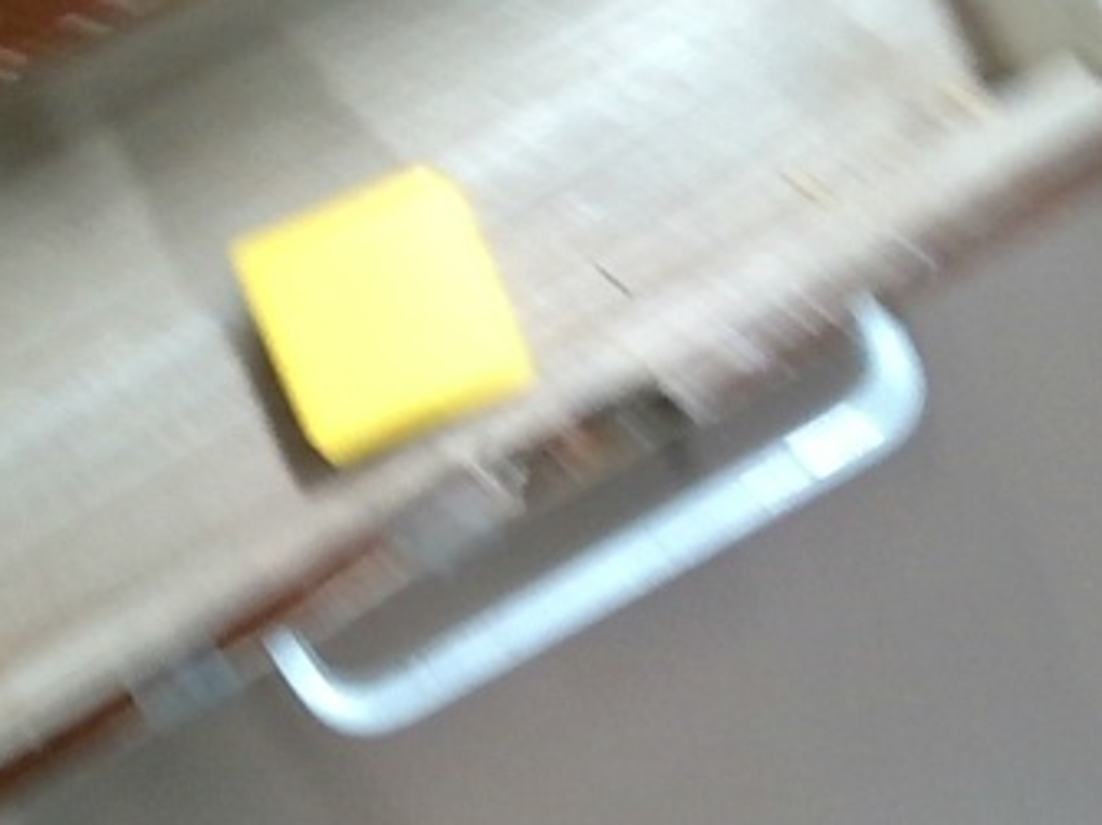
Q1. Placing cropped thumbnails of the yellow block at <376, 297> and the handle at <866, 422> side by side in their original left-to-right order, which would be at the right end, the yellow block at <376, 297> or the handle at <866, 422>?
A1. the handle

Q2. If the image is read out row by row starting from the top, is the yellow block at <376, 297> reached before the handle at <866, 422>?
A2. yes

Q3. To slide the handle at <866, 422> toward the yellow block at <376, 297>, which way should I push it, right or left, from the camera's view?
A3. left

Q4. If a horizontal line sweeps down the photo from its top edge, which would it touch first, the yellow block at <376, 297> or the handle at <866, 422>?
A4. the yellow block

